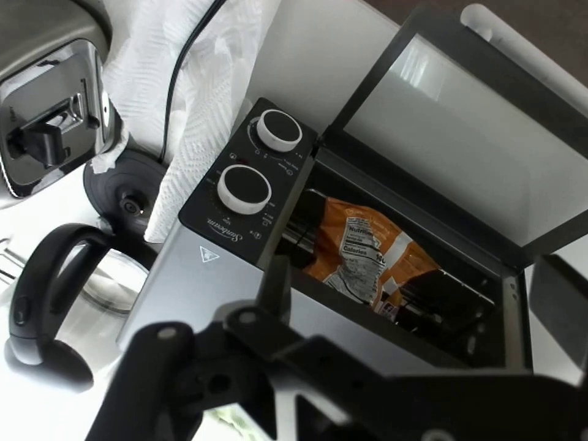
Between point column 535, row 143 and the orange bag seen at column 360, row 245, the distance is 18.1 centimetres.
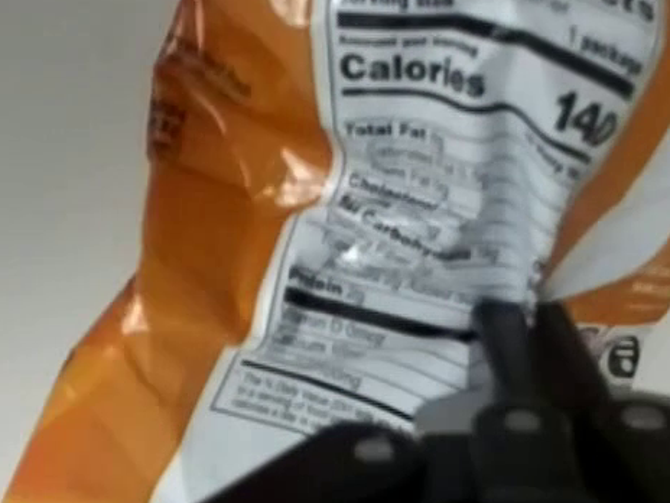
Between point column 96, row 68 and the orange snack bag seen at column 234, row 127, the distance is 5.2 centimetres.
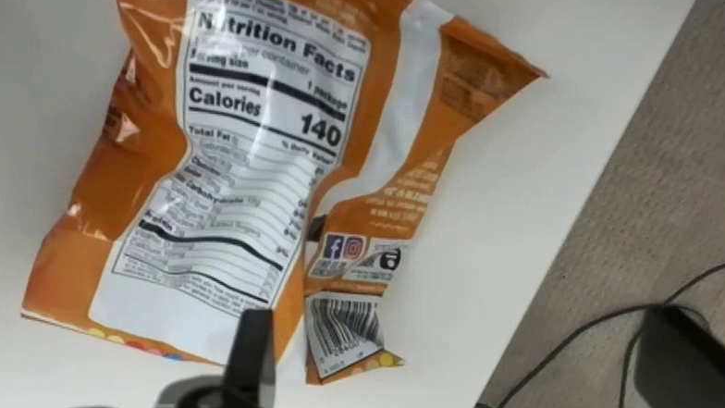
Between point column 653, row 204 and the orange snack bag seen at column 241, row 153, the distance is 120.5 centimetres.
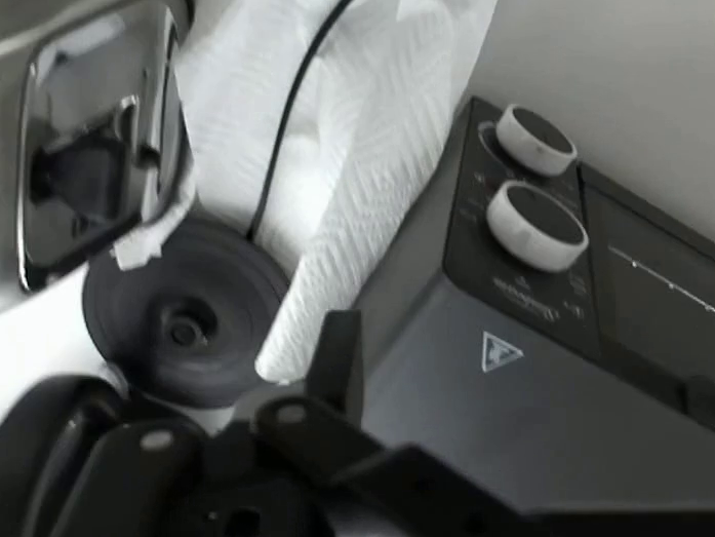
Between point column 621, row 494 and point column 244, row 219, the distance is 28.8 centimetres.
